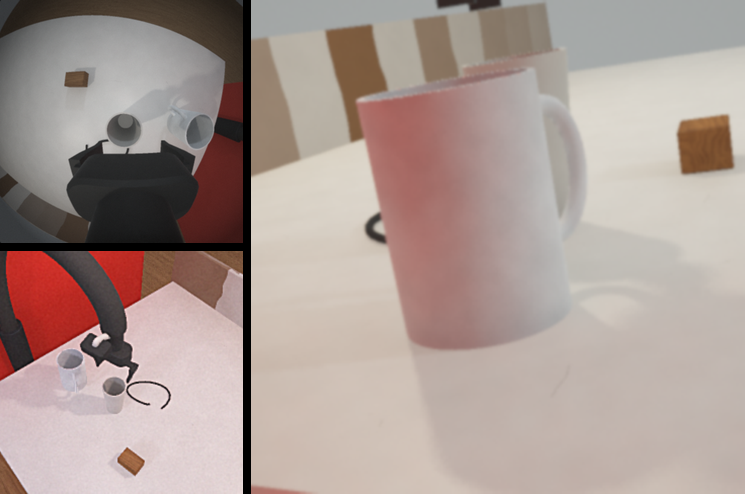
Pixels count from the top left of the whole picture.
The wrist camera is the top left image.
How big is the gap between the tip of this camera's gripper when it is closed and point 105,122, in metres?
0.164

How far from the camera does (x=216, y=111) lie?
0.284 m

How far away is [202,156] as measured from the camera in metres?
0.314

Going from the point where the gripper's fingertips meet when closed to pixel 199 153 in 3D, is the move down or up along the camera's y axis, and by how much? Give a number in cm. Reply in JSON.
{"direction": "down", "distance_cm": 7.5}

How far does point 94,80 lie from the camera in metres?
0.295

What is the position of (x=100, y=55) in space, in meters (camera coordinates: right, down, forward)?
(-0.065, -0.192, 0.281)

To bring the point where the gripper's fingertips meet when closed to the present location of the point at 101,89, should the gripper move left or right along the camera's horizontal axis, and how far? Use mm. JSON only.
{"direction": "left", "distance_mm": 74}

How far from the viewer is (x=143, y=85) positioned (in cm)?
28.9

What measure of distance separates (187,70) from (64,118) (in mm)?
409

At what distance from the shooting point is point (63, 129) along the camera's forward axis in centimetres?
32.7

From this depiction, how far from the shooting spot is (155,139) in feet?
1.029

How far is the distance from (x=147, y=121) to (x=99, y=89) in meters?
0.163

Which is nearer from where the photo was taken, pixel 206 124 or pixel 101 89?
pixel 206 124

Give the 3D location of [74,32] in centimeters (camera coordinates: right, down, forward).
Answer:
(-16.9, -30.0, 26.9)

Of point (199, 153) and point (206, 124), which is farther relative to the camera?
point (199, 153)

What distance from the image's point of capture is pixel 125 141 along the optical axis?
22.5 cm

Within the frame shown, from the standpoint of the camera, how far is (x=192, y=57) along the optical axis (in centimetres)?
26.1

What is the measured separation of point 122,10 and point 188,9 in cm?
107.7

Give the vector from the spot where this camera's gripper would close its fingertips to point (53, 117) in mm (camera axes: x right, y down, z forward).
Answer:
(-243, -53, 157)

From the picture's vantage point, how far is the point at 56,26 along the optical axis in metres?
0.264

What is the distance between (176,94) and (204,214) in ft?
2.018

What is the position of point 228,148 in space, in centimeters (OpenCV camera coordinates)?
(50.4, 13.2, 34.0)

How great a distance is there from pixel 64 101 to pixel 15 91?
29.9 centimetres

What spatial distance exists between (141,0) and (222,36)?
1.472m

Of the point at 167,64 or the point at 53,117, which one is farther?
the point at 53,117
